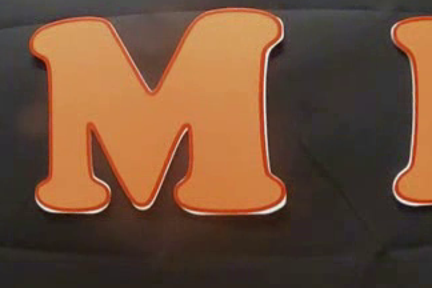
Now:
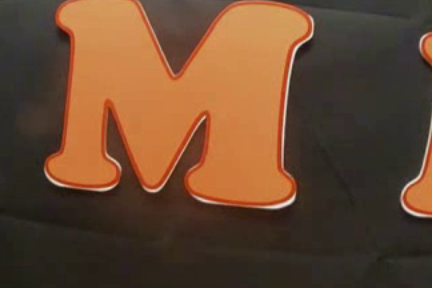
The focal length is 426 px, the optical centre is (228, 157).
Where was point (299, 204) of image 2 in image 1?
[291, 206]
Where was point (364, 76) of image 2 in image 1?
[340, 72]
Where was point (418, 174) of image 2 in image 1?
[406, 163]
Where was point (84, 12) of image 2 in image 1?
[57, 38]
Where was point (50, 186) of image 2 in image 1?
[42, 213]
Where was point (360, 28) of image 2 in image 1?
[330, 25]
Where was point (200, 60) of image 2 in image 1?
[175, 73]
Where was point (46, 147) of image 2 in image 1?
[34, 175]
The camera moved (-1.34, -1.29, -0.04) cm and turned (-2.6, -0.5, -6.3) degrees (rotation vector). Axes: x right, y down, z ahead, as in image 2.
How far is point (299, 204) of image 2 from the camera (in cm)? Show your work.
Match in image 1: (291, 206)
Lens distortion: too large to triangulate
Depth by eye ≈ 56.3 cm
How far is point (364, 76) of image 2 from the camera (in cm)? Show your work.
Match in image 1: (340, 72)
Lens distortion: too large to triangulate
Depth by eye ≈ 53.5 cm
